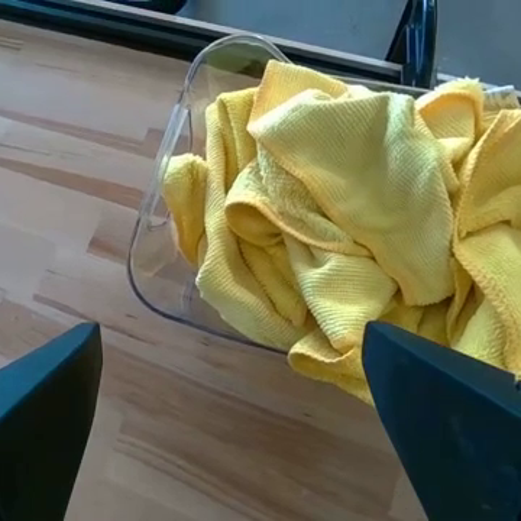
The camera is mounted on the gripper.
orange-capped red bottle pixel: no orange-capped red bottle in view
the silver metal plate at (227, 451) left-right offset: silver metal plate not visible
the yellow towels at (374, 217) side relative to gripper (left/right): right
